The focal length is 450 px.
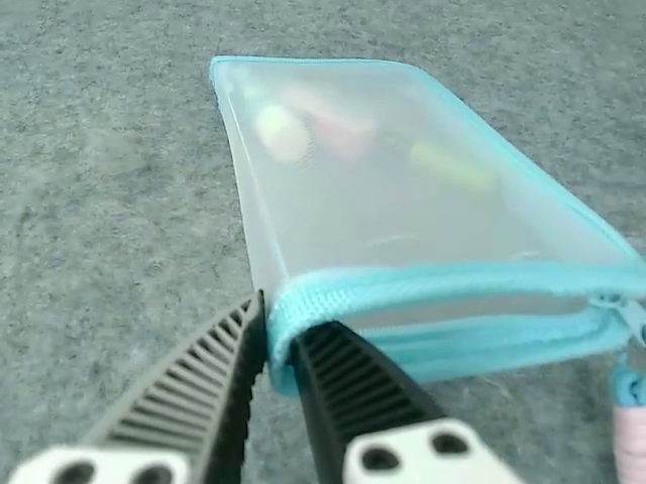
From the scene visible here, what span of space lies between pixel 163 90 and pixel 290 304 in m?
0.200

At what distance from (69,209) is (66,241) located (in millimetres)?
18

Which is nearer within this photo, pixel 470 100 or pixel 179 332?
pixel 179 332

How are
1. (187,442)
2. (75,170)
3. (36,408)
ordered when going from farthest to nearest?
(75,170) → (36,408) → (187,442)

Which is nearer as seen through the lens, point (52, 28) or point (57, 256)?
point (57, 256)

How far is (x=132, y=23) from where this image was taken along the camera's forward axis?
28.8 cm

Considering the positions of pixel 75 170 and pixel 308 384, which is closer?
pixel 308 384

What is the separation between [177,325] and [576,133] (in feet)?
0.805

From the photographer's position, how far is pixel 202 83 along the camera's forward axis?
0.873ft

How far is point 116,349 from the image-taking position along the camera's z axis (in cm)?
19.0

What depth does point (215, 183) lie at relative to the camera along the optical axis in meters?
0.232

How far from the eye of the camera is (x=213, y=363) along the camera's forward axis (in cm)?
9.6

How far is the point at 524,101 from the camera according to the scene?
0.921ft

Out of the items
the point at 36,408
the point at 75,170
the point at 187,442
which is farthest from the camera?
the point at 75,170

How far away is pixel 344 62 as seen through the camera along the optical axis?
286 mm

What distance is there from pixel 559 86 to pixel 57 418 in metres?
0.322

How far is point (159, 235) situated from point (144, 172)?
1.53 inches

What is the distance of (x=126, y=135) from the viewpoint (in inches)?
9.60

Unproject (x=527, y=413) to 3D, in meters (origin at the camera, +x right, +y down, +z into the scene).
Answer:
(0.083, 0.067, 0.184)

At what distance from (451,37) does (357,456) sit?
0.301 meters

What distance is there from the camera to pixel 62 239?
21.3 centimetres

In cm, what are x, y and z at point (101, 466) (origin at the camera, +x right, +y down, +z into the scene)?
(-3.4, 3.4, 7.1)

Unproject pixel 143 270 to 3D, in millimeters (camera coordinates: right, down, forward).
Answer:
(-80, 11, 207)
